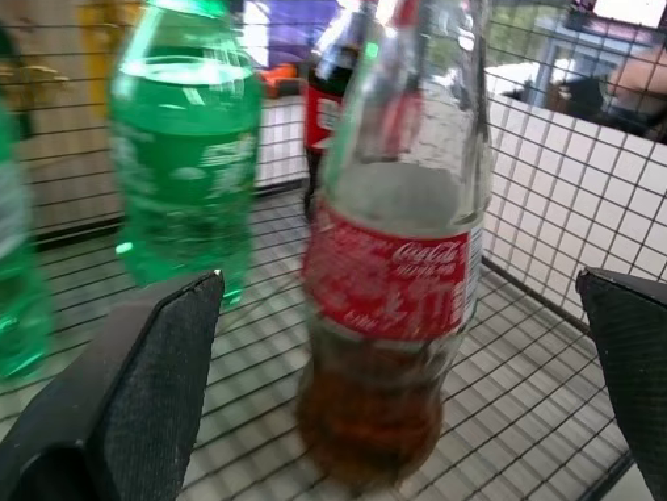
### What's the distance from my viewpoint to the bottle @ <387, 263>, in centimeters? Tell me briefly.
From where the picture was taken, the bottle @ <387, 263> is about 14.1cm away.

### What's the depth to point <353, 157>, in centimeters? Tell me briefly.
The estimated depth of point <353, 157> from the camera is 13.9cm.

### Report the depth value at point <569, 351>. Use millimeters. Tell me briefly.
The depth of point <569, 351> is 263mm.

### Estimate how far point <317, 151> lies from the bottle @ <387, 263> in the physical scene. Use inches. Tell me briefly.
The direct distance between the bottle @ <387, 263> and point <317, 151> works out to 5.9in.

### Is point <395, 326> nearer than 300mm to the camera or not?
yep

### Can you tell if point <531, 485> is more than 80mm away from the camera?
yep

